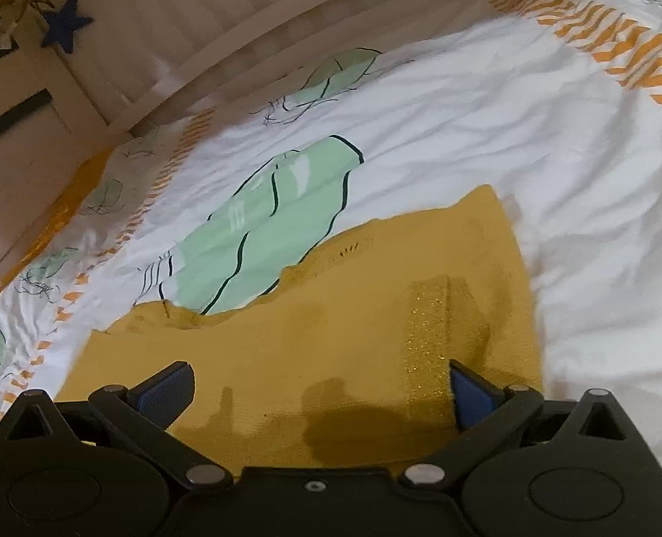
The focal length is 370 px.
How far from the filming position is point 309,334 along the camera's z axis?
0.622 ft

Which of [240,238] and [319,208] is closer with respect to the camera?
[319,208]

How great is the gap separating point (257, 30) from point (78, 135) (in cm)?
75.7

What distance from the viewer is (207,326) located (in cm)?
26.3

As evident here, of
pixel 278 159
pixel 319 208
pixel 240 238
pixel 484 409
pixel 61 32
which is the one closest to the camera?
pixel 484 409

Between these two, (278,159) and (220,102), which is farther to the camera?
(220,102)

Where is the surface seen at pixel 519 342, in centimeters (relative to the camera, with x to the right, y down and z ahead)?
(6.6, 2.5, 11.7)

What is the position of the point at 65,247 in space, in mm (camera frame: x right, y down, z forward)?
(-615, -54, 703)

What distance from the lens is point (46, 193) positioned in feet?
3.033

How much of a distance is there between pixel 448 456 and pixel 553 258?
0.127 meters

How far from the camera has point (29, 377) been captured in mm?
409

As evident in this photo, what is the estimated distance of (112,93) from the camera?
3.586ft

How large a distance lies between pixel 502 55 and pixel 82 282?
2.380 feet

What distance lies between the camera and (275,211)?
0.348 m

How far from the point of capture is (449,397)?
0.118 meters

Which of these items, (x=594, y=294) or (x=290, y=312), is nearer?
(x=594, y=294)

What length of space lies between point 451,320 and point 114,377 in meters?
0.269

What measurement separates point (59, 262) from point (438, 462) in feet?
2.823

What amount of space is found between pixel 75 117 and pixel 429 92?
131.6cm

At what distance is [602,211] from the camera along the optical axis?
0.495 ft

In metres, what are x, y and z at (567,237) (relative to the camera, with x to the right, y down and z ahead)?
(0.115, -0.016, 0.154)

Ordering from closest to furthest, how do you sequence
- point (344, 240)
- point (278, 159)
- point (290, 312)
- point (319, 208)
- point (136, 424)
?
point (136, 424) < point (290, 312) < point (344, 240) < point (319, 208) < point (278, 159)

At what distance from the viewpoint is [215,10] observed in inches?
34.84
